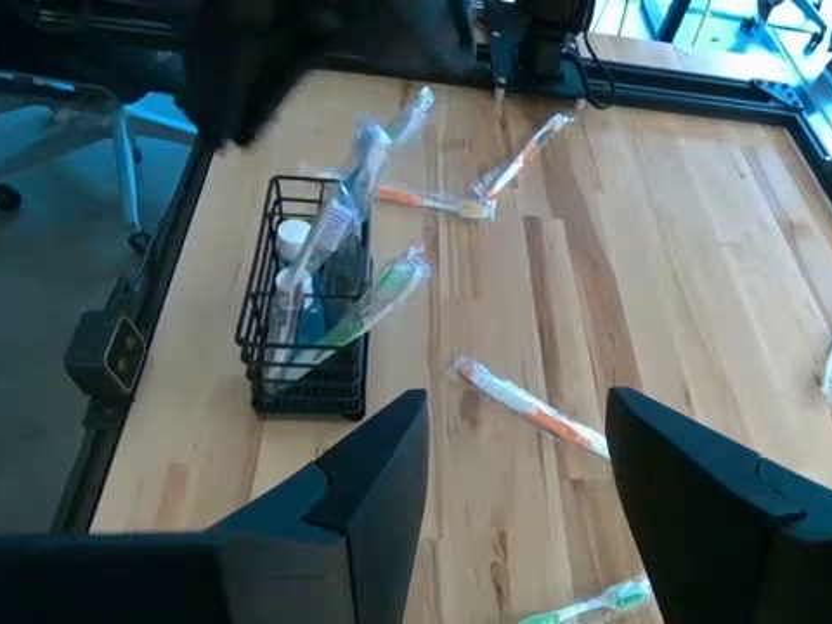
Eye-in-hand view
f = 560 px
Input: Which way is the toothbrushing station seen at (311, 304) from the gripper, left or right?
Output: left
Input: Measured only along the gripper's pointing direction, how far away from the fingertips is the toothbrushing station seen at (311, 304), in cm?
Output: 25.6
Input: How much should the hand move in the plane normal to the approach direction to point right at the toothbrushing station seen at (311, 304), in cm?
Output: 12.0 to the left, 7.1 down
